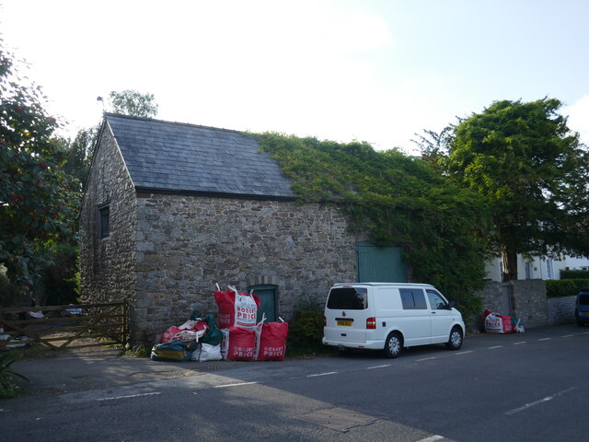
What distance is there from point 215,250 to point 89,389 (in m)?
6.06

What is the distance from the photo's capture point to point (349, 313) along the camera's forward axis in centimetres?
1214

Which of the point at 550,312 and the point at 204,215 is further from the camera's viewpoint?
the point at 550,312

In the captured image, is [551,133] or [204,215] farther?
[551,133]

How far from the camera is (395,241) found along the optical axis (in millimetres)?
17500

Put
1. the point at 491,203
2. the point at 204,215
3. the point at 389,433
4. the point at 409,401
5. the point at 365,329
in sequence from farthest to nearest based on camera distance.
the point at 491,203
the point at 204,215
the point at 365,329
the point at 409,401
the point at 389,433

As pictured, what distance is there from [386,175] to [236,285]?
8951 mm

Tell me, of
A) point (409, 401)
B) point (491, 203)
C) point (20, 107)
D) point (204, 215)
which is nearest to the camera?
point (409, 401)

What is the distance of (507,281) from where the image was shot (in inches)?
897

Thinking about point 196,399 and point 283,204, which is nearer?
point 196,399

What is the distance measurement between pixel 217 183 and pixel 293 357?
18.5ft

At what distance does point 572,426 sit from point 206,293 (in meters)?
9.77

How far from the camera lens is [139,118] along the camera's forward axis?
16.6 m

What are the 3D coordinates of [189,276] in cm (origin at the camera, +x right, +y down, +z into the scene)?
(-295, 156, 1347)

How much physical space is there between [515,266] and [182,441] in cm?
2257

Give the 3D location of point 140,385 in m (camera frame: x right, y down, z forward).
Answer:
(-2.80, 2.99, 8.75)

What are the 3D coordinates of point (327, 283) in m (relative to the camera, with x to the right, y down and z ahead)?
(1.09, 2.07, 15.99)

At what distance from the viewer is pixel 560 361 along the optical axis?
11344 millimetres

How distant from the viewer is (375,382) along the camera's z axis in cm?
875

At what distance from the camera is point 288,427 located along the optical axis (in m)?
5.93

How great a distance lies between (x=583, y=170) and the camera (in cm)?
2205

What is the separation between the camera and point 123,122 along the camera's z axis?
16.0 meters

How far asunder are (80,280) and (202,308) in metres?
7.76
